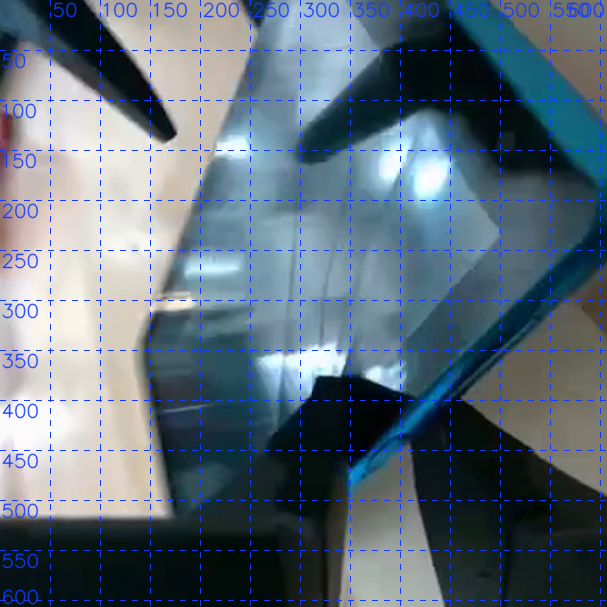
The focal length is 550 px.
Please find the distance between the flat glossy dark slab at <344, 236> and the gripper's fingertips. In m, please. My estimate: 0.036 metres.
